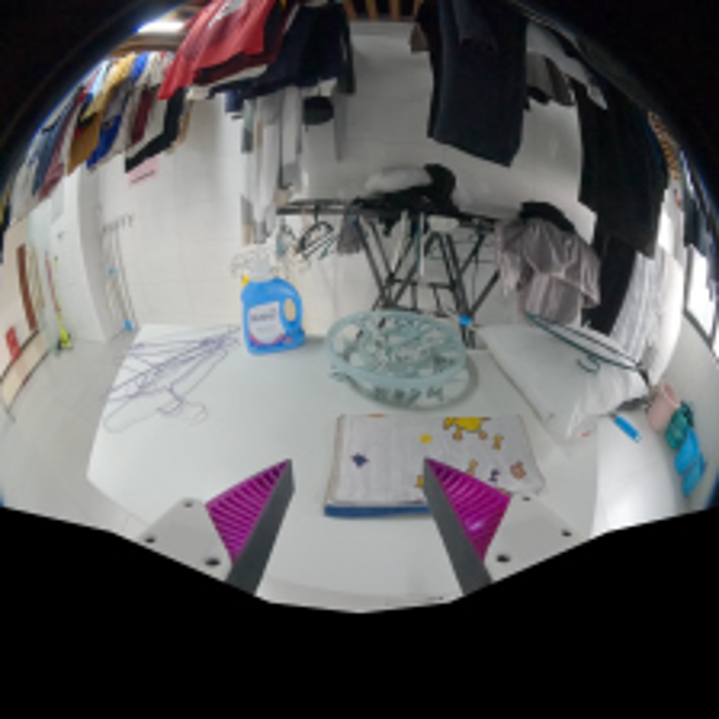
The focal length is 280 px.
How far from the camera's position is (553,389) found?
1.463ft

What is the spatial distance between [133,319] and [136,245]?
0.792 metres

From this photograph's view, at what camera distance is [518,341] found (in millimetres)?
570

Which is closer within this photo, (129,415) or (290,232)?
(129,415)

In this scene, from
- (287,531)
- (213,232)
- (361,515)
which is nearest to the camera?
(287,531)

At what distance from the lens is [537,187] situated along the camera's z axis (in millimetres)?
1255

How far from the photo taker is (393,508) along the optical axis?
0.349m

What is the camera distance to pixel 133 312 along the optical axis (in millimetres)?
2029

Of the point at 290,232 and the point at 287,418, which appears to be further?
the point at 290,232

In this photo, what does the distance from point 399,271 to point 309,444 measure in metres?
1.367

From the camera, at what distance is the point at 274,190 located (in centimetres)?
90.2

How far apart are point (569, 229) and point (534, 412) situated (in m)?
1.007

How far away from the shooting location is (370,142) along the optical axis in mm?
1230

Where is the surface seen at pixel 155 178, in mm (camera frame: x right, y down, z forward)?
(-1560, -1378, 1326)

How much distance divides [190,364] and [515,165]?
1.927 meters

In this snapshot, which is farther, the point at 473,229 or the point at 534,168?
the point at 534,168

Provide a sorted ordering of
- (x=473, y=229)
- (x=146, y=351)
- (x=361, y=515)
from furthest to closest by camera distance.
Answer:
1. (x=473, y=229)
2. (x=146, y=351)
3. (x=361, y=515)

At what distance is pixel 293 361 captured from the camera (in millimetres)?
669

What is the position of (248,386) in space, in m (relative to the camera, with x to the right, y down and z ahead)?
(-0.241, 0.062, 0.578)

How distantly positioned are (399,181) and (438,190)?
18.7 cm

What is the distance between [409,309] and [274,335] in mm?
794

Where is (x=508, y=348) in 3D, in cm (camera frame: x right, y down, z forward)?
(33.9, -2.3, 57.8)

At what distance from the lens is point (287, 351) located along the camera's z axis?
70.3cm
